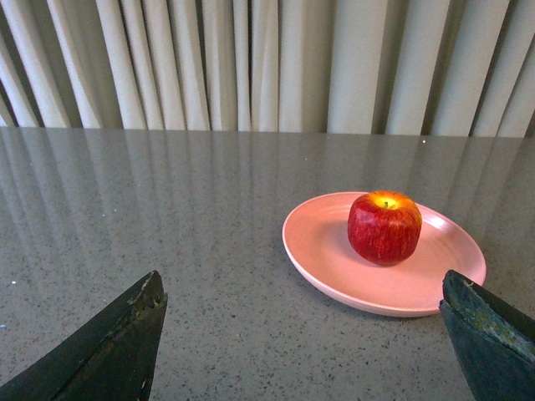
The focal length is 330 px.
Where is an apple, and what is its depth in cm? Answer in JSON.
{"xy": [385, 217], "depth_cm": 30.4}
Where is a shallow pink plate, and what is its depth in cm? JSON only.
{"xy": [405, 288], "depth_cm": 31.4}
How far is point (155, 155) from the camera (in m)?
0.61
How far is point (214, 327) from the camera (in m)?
0.28
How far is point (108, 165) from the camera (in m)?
0.57
